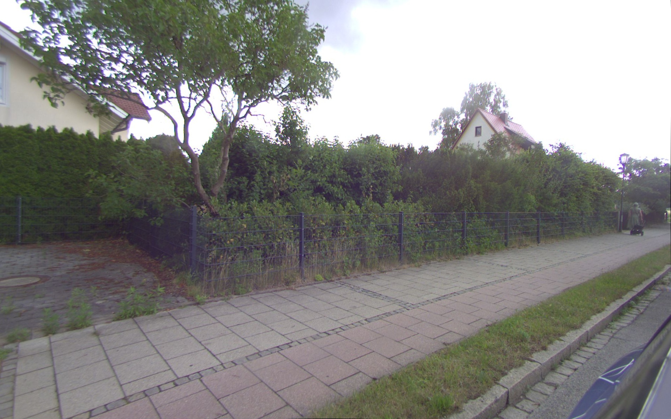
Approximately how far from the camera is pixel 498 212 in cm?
1121

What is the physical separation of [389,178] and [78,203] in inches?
311

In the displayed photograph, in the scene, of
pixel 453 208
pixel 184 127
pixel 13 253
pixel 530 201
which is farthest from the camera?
pixel 530 201

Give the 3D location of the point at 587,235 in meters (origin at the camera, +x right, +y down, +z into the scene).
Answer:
(11.04, 1.23, 14.95)

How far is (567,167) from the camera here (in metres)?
14.5

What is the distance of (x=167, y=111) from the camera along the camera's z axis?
4.87 m

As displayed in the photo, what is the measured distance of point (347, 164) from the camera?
837 cm

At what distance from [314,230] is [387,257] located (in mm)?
1615

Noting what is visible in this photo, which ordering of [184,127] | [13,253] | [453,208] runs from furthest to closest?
[453,208], [13,253], [184,127]

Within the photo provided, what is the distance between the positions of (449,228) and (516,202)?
4119 mm

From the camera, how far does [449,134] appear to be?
4711 cm

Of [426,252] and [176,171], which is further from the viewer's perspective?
[426,252]

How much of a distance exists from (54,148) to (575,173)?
18.0 m

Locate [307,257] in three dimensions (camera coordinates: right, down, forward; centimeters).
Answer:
(-43, 90, 629)

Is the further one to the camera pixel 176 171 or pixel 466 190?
pixel 466 190

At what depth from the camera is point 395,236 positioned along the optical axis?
23.3 feet

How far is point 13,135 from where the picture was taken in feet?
26.3

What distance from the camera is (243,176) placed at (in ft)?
24.9

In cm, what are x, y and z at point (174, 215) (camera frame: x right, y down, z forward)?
(-262, 15, 580)

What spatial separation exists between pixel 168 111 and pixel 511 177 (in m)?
10.6

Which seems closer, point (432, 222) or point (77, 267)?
point (77, 267)

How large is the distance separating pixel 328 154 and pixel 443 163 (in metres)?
3.53

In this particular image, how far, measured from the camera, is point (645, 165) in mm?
24711
